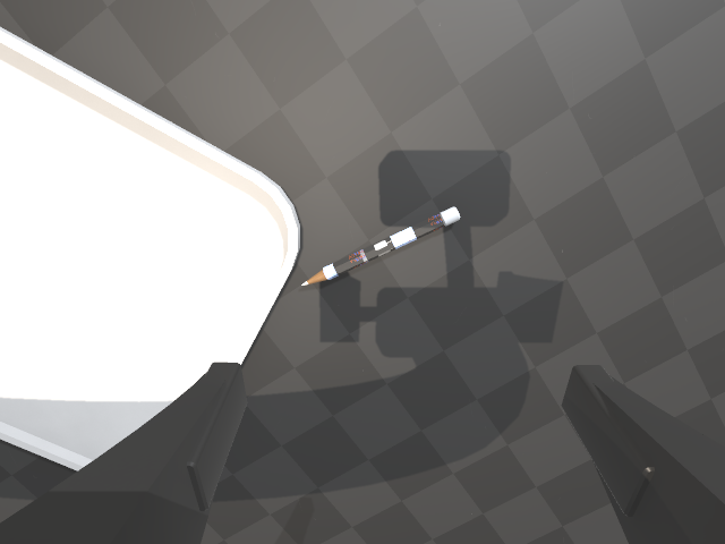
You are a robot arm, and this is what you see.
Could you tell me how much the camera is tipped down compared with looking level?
74 deg

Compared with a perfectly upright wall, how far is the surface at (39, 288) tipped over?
90 deg

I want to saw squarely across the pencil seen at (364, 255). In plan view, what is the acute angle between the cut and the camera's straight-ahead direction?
26 deg

